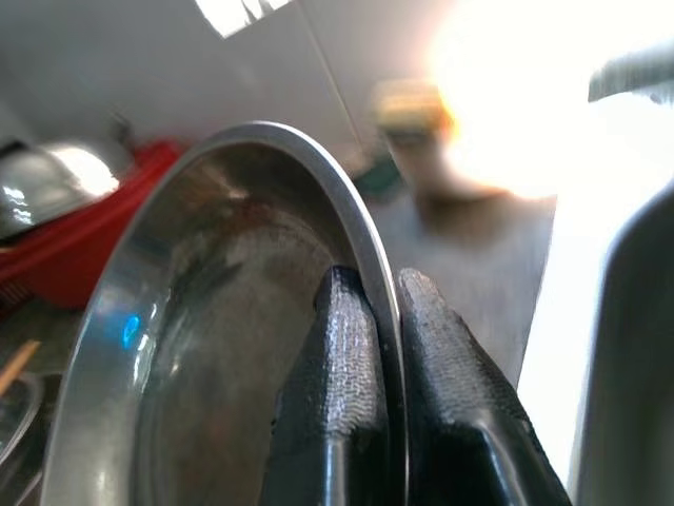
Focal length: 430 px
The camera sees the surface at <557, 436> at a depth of 16.7 cm.
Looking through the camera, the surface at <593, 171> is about 29.0 cm away.
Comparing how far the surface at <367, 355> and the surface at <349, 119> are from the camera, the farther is the surface at <349, 119>.
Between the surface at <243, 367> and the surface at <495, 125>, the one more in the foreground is the surface at <243, 367>.
